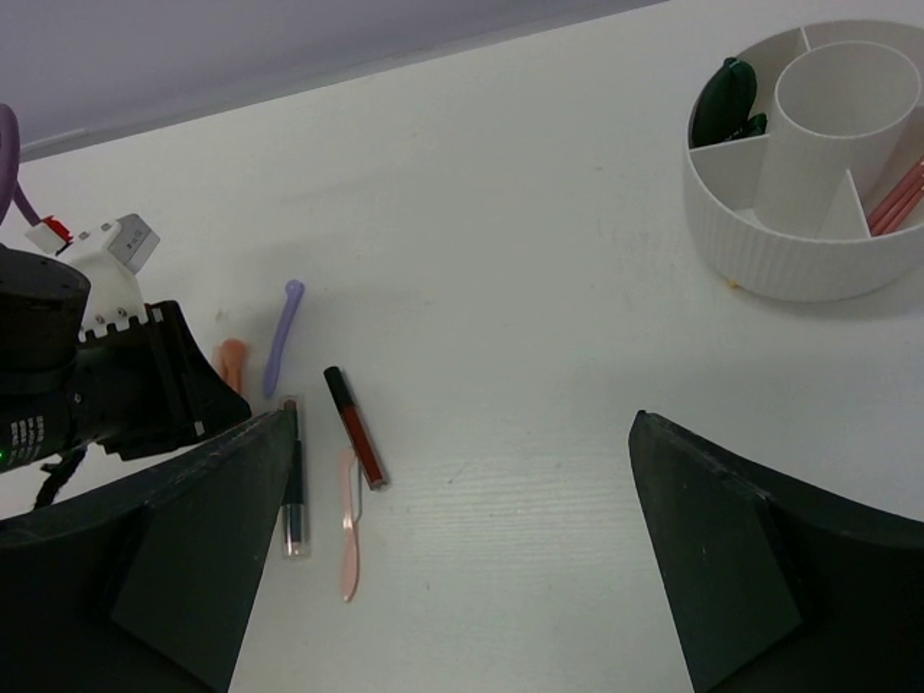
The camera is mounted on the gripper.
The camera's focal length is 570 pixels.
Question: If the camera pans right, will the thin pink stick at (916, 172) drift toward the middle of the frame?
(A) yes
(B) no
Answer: A

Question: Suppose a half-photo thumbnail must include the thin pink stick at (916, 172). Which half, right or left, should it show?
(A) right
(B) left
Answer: A

